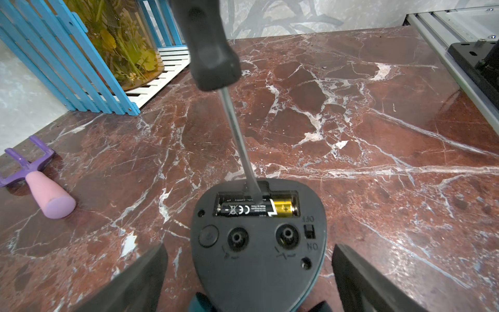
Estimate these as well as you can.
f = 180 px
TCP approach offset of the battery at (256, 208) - 2.6 cm
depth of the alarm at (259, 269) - 9.2 cm
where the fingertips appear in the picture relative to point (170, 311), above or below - above
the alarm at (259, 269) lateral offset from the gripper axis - right: 0.6 cm
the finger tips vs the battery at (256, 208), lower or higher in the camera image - lower
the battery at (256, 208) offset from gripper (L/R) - right: 0.5 cm
